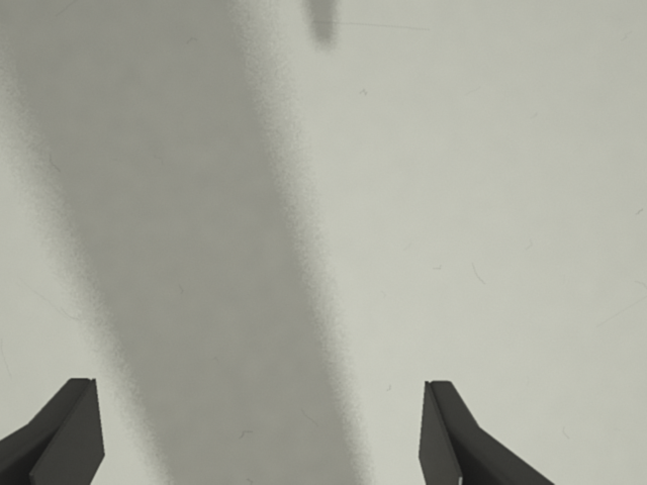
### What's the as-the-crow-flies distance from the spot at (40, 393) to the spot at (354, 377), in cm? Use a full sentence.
The direct distance between the spot at (40, 393) and the spot at (354, 377) works out to 12.6 centimeters.

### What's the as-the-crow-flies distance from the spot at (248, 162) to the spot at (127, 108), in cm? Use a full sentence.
The direct distance between the spot at (248, 162) and the spot at (127, 108) works out to 4.5 centimeters.

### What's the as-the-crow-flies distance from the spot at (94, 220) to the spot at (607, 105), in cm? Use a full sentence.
The direct distance between the spot at (94, 220) and the spot at (607, 105) works out to 19.2 centimeters.

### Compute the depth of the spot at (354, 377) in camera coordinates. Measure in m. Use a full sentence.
The camera is separated from the spot at (354, 377) by 0.235 meters.

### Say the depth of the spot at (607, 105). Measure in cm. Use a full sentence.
From the lens, the spot at (607, 105) is about 21.0 centimeters away.

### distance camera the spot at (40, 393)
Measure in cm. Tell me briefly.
The spot at (40, 393) is at a depth of 22.9 centimeters.

